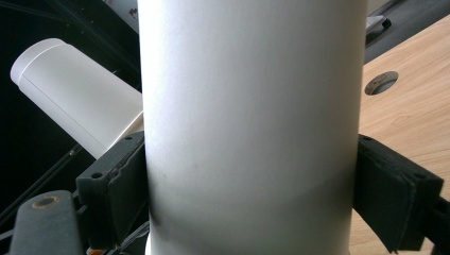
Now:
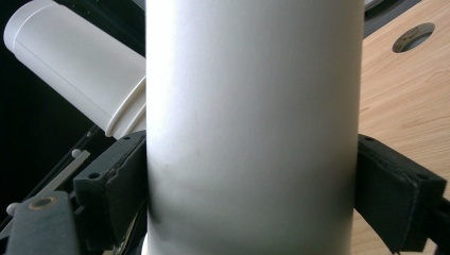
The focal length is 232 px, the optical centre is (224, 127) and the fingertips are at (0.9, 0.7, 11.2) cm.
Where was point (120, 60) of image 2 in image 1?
[119, 95]
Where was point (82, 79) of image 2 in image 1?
[82, 112]
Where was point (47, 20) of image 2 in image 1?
[54, 58]
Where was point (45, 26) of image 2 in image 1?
[51, 63]
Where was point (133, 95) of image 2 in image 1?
[129, 128]
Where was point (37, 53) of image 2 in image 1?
[41, 88]
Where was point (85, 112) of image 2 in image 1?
[82, 143]
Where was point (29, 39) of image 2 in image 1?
[35, 75]
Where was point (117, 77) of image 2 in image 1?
[114, 111]
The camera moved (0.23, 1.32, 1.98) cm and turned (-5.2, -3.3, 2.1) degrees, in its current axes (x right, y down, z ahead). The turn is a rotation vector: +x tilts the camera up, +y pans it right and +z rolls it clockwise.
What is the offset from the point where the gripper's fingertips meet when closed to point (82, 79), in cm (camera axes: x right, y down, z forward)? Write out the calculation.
Match in image 1: (82, 112)
Lens distortion: small, but the point shifts too little to triangulate reliably
Depth ≈ 19.5 cm
Right of the camera ≈ -12.1 cm
Down from the camera ≈ -4.1 cm
From the fingertips = (right, down, depth) - fingertips = (-12.1, -4.1, 19.5) - (0.9, 0.7, 11.2) = (-13.0, -4.8, 8.3) cm
Would the fingertips close on that exact spot? no
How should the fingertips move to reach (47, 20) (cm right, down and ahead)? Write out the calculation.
Match in image 1: (54, 58)
Lens distortion: small
Corrected for the turn = (54, 58) rotated by (5.2, 3.3, -2.1) degrees = (66, 44)
Disparity in y = 44 - 20 = 24 px
Pixels from centre = 44 - 127 = -83 px
Depth = (focal length × move down - pixels from centre × move ahead) / disparity = (232 × 1.32 - (-83) × 1.98) / 24 = (306.24 - (-164.34)) / 24 = 470.58 / 24 = 19.6 cm
Right of the camera ≈ -15.2 cm
Down from the camera ≈ -9.1 cm
From the fingertips = (right, down, depth) - fingertips = (-15.2, -9.1, 19.6) - (0.9, 0.7, 11.2) = (-16.1, -9.8, 8.4) cm
Would the fingertips close on that exact spot? no
